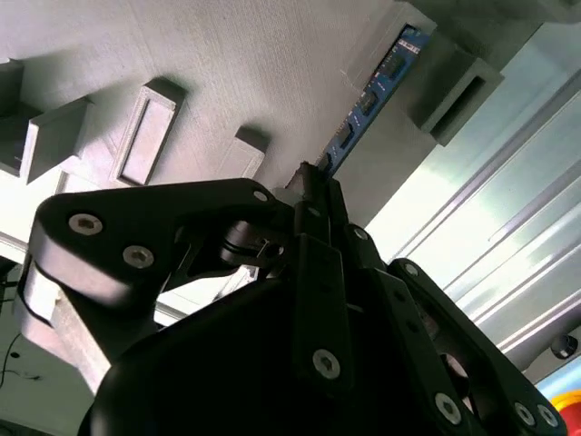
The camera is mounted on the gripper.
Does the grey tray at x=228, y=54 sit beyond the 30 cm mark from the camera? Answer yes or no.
No
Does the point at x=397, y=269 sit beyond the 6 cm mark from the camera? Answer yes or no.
Yes
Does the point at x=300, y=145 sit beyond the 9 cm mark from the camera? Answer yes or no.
Yes
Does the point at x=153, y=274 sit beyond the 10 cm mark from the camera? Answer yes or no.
No
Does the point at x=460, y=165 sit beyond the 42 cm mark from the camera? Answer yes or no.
No
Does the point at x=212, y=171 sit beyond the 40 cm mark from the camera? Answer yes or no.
No
